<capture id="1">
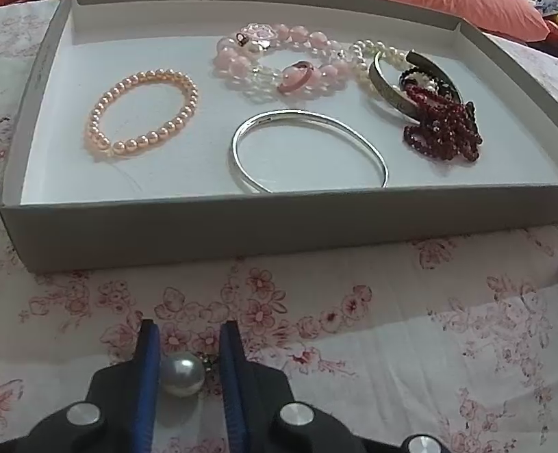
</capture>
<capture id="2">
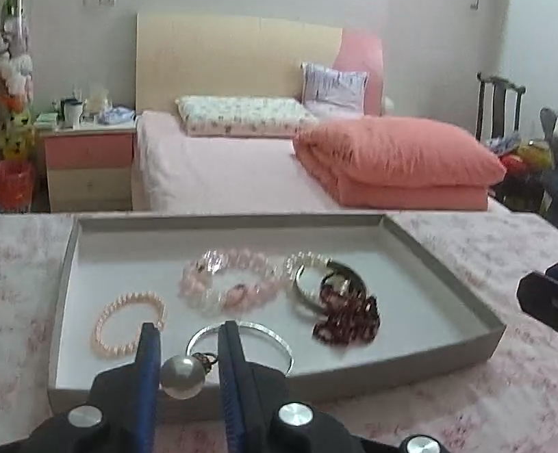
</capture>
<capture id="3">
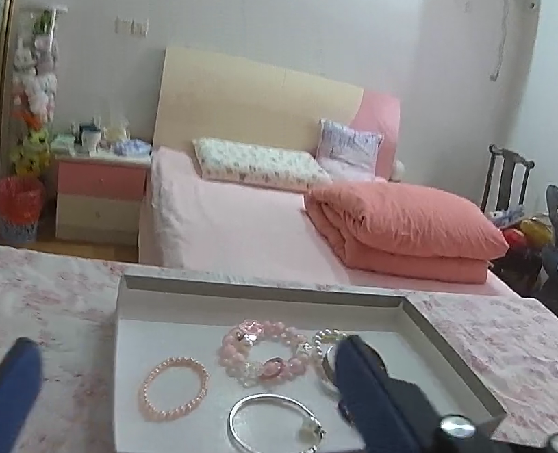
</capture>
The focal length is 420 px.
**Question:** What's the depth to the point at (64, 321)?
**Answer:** ~33 centimetres.

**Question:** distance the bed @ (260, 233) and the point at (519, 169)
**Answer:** ~217 centimetres.

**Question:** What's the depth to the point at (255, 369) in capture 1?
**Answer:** ~9 centimetres.

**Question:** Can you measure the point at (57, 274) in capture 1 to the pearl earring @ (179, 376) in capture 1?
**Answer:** ~6 centimetres.

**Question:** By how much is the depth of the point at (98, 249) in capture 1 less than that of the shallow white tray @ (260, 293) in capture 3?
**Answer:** 30 centimetres.

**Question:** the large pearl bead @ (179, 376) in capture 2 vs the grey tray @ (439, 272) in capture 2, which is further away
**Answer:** The grey tray.

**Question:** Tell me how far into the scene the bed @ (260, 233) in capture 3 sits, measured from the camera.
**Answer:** ~147 centimetres.

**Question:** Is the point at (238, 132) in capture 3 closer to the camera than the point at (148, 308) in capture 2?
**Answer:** No.

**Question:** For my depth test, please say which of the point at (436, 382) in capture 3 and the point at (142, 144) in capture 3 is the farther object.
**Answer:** The point at (142, 144) in capture 3.

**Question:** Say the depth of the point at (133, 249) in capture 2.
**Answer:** ~36 centimetres.

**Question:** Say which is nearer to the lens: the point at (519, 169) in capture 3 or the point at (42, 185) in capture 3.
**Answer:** The point at (42, 185) in capture 3.

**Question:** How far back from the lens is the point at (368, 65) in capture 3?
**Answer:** ~244 centimetres.

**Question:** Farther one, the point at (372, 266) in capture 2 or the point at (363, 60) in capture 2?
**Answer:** The point at (363, 60) in capture 2.

